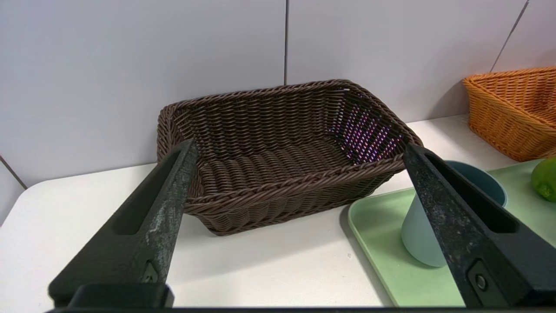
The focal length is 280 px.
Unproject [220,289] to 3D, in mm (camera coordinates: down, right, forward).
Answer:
(138, -60, 294)

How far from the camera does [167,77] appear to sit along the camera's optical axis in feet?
1.21

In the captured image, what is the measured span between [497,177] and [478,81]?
0.624 feet

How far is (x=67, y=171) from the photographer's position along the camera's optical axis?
1.363 feet

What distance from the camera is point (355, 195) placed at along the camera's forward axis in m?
0.37

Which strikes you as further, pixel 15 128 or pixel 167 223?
pixel 15 128

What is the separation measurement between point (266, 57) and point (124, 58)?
17.9 centimetres

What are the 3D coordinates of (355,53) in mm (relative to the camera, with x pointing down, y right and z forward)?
(-158, 118, 421)

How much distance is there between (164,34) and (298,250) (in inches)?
11.93

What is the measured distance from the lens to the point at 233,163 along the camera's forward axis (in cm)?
43.2

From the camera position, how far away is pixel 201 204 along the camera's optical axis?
255mm

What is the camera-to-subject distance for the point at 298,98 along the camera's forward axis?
42.7 cm

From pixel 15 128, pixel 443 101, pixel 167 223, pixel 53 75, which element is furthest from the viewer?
pixel 443 101

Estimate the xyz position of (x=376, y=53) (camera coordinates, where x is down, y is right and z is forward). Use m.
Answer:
(-0.162, 0.153, 0.431)

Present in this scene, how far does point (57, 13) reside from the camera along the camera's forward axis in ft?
0.96

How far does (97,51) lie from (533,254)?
406 millimetres

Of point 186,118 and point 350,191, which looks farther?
point 186,118

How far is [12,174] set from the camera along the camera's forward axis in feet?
1.29

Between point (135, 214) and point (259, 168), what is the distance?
0.34 m

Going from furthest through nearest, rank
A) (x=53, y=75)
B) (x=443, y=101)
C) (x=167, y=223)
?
(x=443, y=101)
(x=53, y=75)
(x=167, y=223)

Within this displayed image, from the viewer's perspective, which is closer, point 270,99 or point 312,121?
point 270,99

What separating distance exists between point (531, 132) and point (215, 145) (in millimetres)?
469

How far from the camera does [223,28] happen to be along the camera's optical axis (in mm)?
347
